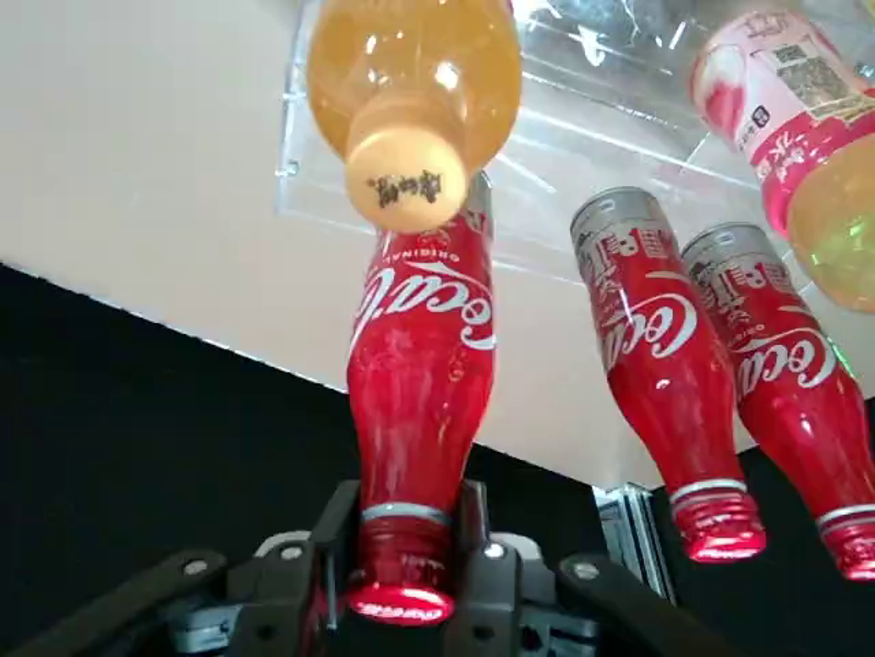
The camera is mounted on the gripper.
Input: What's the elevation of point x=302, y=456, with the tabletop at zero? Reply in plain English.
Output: It's 9.8 cm up.
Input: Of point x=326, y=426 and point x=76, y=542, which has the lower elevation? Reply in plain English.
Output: Point x=326, y=426 is lower.
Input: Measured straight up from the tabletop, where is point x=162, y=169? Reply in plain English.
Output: Its height is 0.0 cm.
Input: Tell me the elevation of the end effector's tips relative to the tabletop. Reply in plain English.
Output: The tips are 34.0 cm up.
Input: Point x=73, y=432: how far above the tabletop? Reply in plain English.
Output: Its height is 13.7 cm.
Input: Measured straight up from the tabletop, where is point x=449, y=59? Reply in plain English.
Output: Its height is 25.8 cm.
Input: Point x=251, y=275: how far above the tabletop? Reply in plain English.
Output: It's 0.0 cm up.
